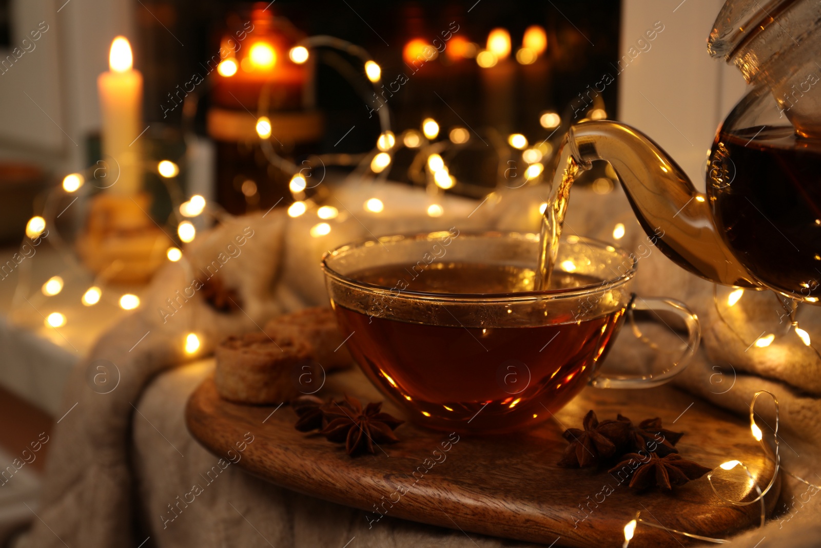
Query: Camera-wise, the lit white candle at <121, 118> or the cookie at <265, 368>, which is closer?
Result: the cookie
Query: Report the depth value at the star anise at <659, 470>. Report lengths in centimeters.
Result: 37.3 centimeters
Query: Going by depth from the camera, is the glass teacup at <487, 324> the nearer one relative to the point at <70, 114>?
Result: yes
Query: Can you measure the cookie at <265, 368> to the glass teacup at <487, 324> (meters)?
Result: 0.095 meters
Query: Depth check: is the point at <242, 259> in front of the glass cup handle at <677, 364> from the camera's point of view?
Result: no
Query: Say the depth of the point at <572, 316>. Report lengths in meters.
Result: 0.385 meters
